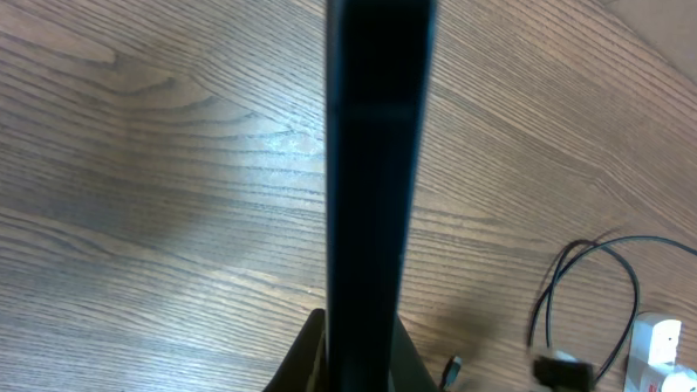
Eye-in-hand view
In this image, which is closer: point <561, 273> or point <123, 100>? Answer: point <123, 100>
Determine whether point <630, 29> is positioned at a distance of less than 80 centimetres from the camera. Answer: yes
Figure out whether point <320, 166> or point <680, 170> is nearer the camera. Answer: point <320, 166>
Range to point <578, 8>? No need to be exact. Say it as you would aloud. Answer: forty centimetres
At what distance from the camera does point <510, 2> appear? No need to be exact. Say it as you would aloud. Answer: thirty-six centimetres
